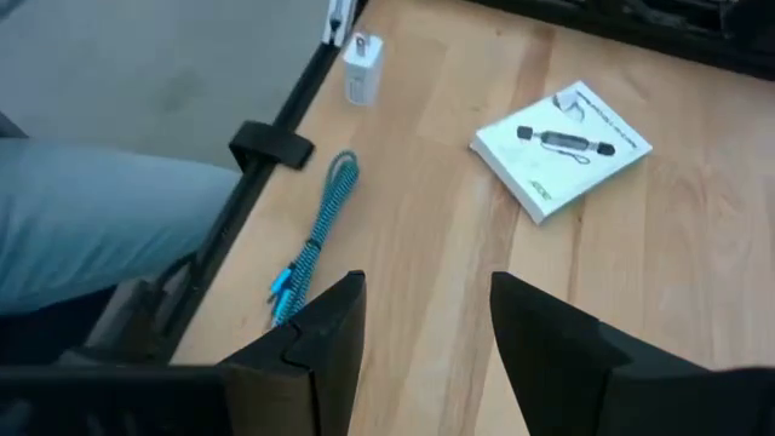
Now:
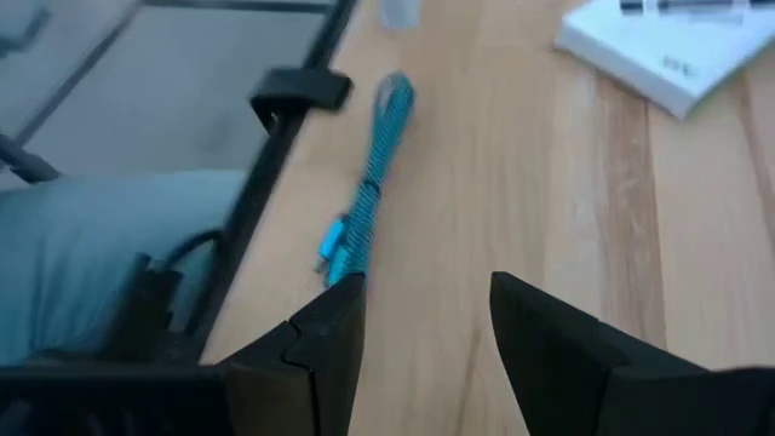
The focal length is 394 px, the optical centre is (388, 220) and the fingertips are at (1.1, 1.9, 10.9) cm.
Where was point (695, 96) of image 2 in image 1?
[544, 215]
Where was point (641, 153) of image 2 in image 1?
[505, 245]
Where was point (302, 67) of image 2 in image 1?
[275, 127]
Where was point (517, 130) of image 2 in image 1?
[428, 213]
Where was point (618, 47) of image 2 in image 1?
[506, 166]
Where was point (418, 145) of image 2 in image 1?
[354, 215]
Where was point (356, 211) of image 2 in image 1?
[300, 261]
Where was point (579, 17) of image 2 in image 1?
[486, 133]
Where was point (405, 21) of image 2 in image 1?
[364, 99]
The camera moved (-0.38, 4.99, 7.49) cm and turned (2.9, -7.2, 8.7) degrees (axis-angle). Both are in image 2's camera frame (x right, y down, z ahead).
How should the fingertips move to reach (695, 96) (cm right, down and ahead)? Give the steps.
Same point in image 1: (544, 215)
Lens distortion: small
Without the rotation = (544, 215) rotated by (-2.9, 7.2, -8.7) degrees = (603, 206)
Disparity in y = 206 − 96 = 110 px
Pixels from centre = 206 − 220 = -14 px
Depth = (focal length × move down − pixels from centre × move ahead) / disparity = (394 × 4.99 − (-14) × 7.49) / 110 = (1966.06 − (-104.86)) / 110 = 2070.92 / 110 = 18.8 cm
Right of the camera ≈ 14.9 cm
Down from the camera ≈ -6.0 cm
Offset = (right, down, depth) − fingertips = (14.9, -6.0, 18.8) − (1.1, 1.9, 10.9) = (13.8, -7.9, 7.9) cm
Between the fingers? no
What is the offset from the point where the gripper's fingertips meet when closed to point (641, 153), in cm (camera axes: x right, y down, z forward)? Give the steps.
Same point in image 1: (505, 245)
Lens distortion: small
Without the rotation = (505, 245) rotated by (-2.9, 7.2, -8.7) degrees = (566, 244)
Disparity in y = 244 − 153 = 91 px
Pixels from centre = 244 − 220 = 24 px
Depth = (focal length × move down − pixels from centre × move ahead) / disparity = (394 × 4.99 − 24 × 7.49) / 91 = (1966.06 − 179.76) / 91 = 1786.3 / 91 = 19.6 cm
Right of the camera ≈ 12.7 cm
Down from the camera ≈ -3.4 cm
Offset = (right, down, depth) − fingertips = (12.7, -3.4, 19.6) − (1.1, 1.9, 10.9) = (11.6, -5.3, 8.7) cm
Between the fingers? no
